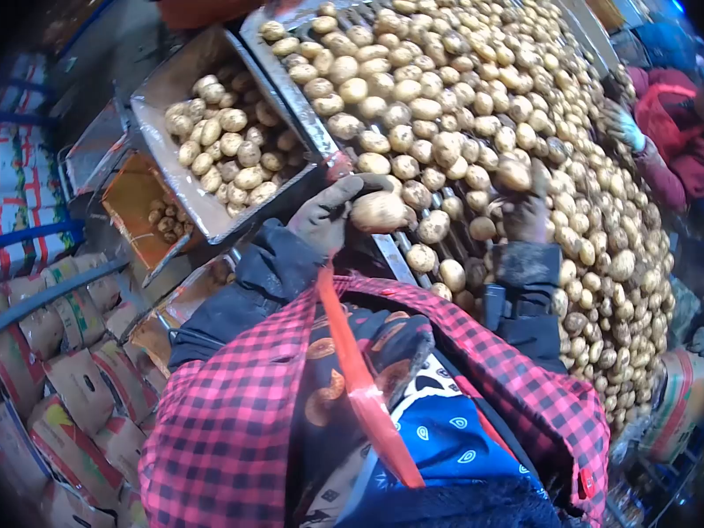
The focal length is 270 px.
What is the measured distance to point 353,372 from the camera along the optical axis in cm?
11.5

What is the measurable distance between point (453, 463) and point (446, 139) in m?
0.429

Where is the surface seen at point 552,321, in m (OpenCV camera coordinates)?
(0.292, 0.082, 0.311)

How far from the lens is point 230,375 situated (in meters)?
0.163

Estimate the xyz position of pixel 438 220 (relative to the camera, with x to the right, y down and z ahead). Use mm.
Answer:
(147, -74, 444)

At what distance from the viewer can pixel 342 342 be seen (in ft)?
0.434

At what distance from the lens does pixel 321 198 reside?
0.299m

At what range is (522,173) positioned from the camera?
29.2cm

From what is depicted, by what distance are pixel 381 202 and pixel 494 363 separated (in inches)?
8.19

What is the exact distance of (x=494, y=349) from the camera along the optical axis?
18.4 centimetres

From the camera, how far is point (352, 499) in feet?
0.292

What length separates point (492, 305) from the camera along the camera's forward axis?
1.160ft

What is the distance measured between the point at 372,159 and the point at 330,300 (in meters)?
0.330

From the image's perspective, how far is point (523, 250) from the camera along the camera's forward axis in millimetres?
321

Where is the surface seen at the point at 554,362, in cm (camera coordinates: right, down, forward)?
(30.8, 15.0, 30.8)
